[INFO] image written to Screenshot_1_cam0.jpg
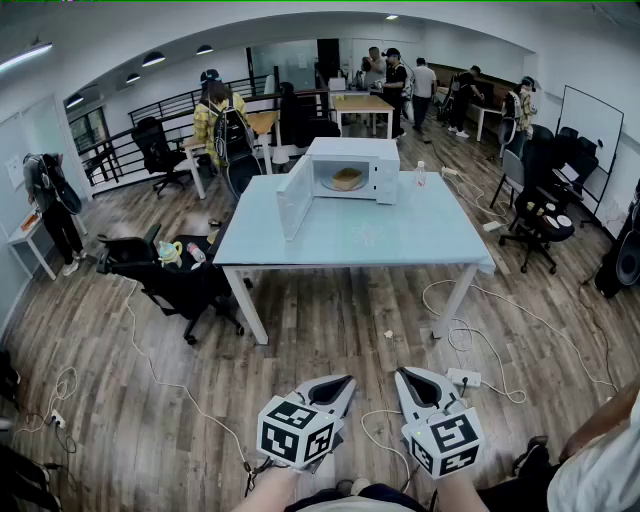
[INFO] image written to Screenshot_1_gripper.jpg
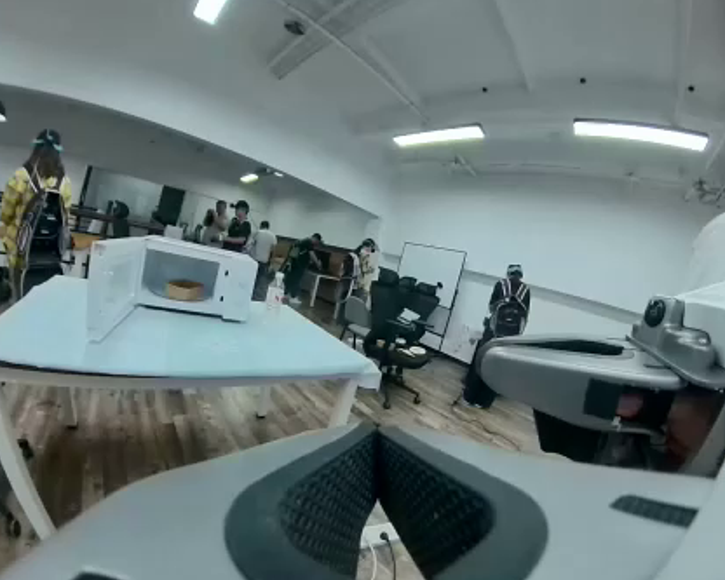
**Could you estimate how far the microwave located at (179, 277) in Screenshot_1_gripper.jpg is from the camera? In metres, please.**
1.07 m

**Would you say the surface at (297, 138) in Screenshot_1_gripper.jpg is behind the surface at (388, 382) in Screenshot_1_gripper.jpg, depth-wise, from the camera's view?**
yes

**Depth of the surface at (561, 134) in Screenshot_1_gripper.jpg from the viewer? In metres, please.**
2.49 m

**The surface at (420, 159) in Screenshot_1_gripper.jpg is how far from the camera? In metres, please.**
4.13 m

